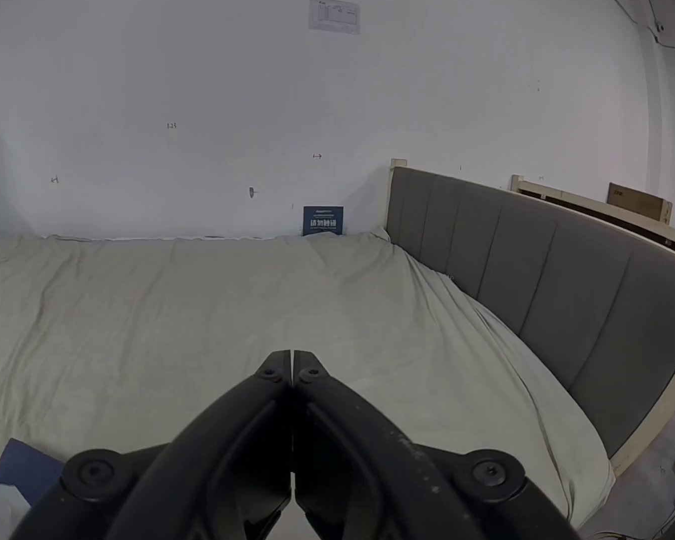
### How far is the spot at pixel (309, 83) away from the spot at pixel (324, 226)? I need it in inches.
About 24.4 inches.

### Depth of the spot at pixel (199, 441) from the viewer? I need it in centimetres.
Maybe 5.6 centimetres.

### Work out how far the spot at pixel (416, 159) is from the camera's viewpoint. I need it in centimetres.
That's 123.0 centimetres.

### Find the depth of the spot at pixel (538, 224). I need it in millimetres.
Around 469 millimetres.

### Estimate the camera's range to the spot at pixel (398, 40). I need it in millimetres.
Close to 976 millimetres.

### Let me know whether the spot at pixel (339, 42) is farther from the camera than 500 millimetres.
yes

